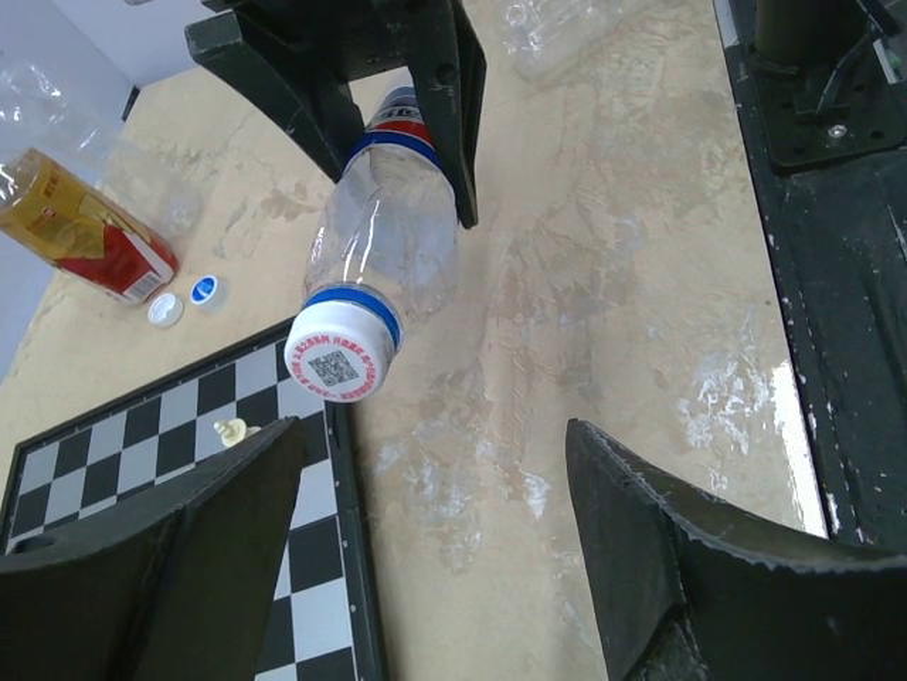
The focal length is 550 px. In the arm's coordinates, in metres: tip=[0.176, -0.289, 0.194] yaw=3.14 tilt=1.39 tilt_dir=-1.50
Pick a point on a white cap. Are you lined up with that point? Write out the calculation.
White cap: at (342, 351)
Spot straight below the gripper: (575, 550)
Gap right in the picture ≈ -0.018 m
Gap up in the picture ≈ 0.021 m
Picture right, in the arm's axes = (cos(yaw), sin(yaw)) = (cos(3.14), sin(3.14)) = (-1.000, 0.002)
Picture up, in the arm's axes = (-sin(yaw), cos(yaw)) = (-0.002, -1.000)
Move = gap right * picture right + gap up * picture up = -0.018 * (-1.000, 0.002) + 0.021 * (-0.002, -1.000) = (0.018, -0.021) m
Goal = tip + move = (0.176, -0.289) + (0.018, -0.021) = (0.194, -0.310) m
Length of the move = sqrt(0.018^2 + (-0.021)^2) = 0.028 m
Lined up (within 0.02 m)? 0.028 >= 0.02, so no
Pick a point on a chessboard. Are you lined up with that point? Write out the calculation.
Chessboard: at (74, 471)
Spot straight below the gripper: (575, 550)
Gap right in the picture ≈ -0.379 m
Gap up in the picture ≈ 0.080 m
Picture right, in the arm's axes = (cos(yaw), sin(yaw)) = (cos(3.14), sin(3.14)) = (-1.000, 0.002)
Picture up, in the arm's axes = (-sin(yaw), cos(yaw)) = (-0.002, -1.000)
Move = gap right * picture right + gap up * picture up = -0.379 * (-1.000, 0.002) + 0.080 * (-0.002, -1.000) = (0.379, -0.081) m
Goal = tip + move = (0.176, -0.289) + (0.379, -0.081) = (0.555, -0.370) m
Length of the move = sqrt(0.379^2 + (-0.081)^2) = 0.388 m
Lined up (within 0.02 m)? 0.388 >= 0.02, so no
